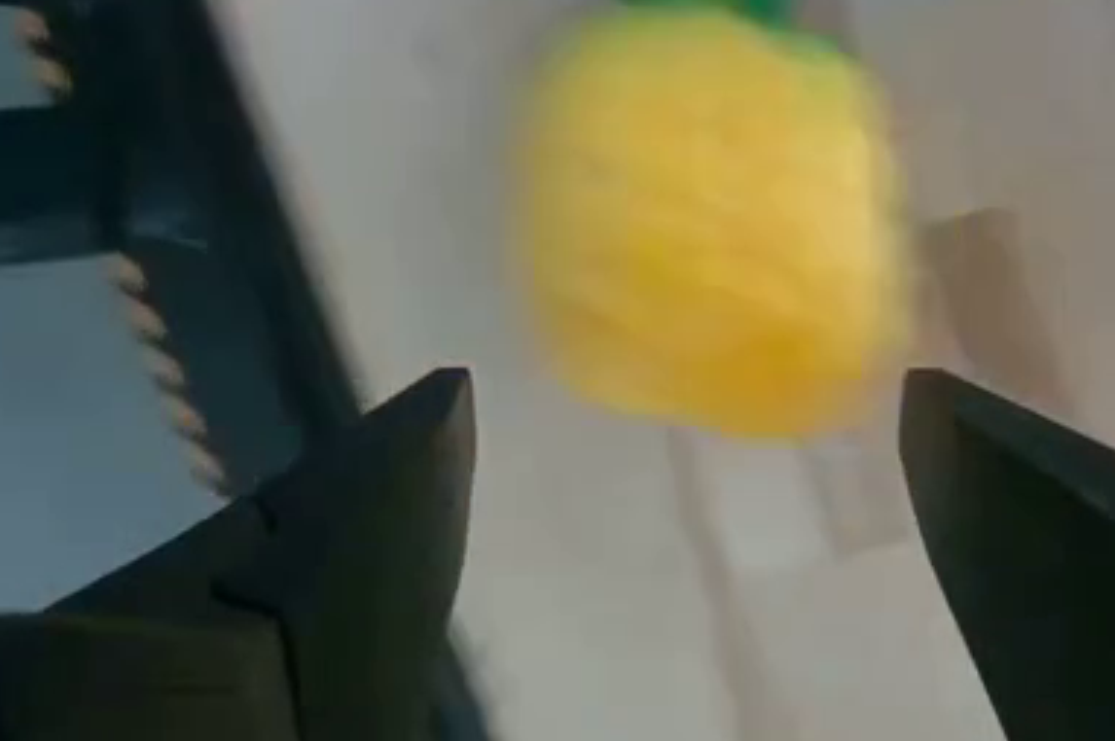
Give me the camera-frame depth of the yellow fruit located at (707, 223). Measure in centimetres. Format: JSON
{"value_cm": 11.6}
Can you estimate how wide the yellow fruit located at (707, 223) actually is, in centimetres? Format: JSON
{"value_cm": 4.8}
